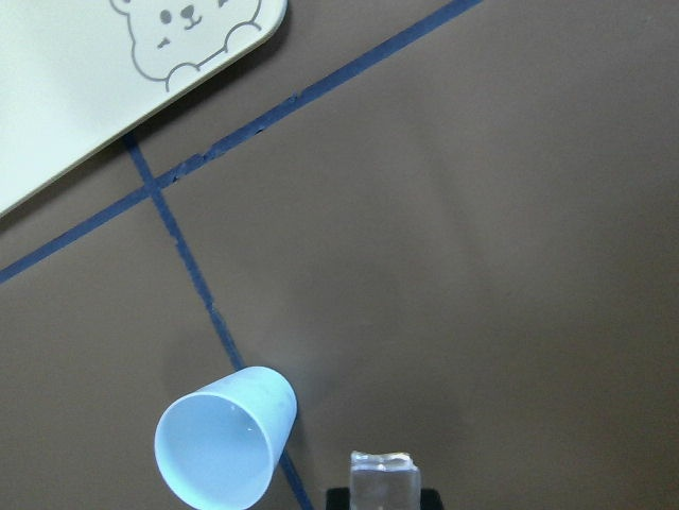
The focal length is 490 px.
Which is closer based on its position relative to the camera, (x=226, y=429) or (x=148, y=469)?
(x=226, y=429)

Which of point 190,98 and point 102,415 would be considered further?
point 102,415

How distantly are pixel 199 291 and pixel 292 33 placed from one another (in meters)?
0.200

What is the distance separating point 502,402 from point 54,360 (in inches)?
14.15

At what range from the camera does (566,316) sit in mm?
320

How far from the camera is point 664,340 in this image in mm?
308

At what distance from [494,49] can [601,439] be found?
263mm

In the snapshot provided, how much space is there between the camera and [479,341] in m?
0.334

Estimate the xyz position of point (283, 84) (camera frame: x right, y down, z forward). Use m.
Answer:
(-0.040, -0.119, 0.346)

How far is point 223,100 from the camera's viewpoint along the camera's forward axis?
1.172 feet

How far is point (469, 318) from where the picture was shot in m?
0.334

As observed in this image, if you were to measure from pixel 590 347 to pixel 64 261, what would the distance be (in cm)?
40.0

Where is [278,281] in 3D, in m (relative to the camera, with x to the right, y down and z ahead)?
(-0.046, 0.020, 0.361)

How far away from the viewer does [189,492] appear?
1.000ft

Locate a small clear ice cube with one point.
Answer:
(384, 481)

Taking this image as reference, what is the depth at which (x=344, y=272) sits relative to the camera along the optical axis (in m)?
0.350

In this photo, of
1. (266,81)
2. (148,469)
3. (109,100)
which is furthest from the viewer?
(148,469)

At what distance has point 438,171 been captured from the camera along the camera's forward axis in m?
0.329
